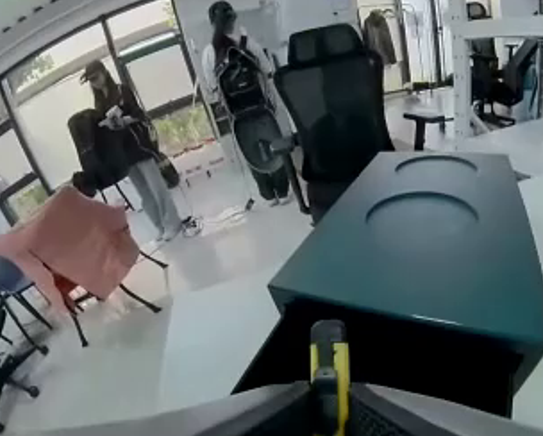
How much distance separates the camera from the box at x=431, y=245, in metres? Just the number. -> 0.15
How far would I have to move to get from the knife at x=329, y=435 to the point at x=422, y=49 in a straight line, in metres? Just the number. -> 5.33
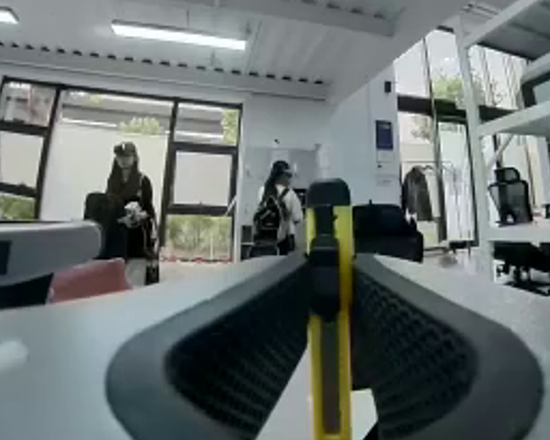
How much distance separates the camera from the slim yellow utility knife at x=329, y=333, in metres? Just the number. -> 0.12
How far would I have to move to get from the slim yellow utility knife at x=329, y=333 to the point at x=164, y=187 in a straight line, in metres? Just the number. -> 4.57
